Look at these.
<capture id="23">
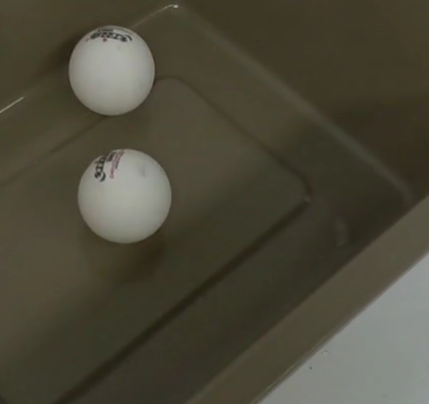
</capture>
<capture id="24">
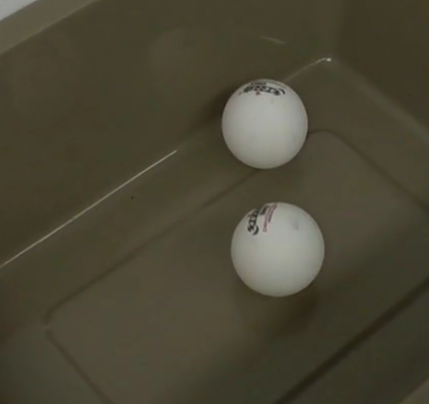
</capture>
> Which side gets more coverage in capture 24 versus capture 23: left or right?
left
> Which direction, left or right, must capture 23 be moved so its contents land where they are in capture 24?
right
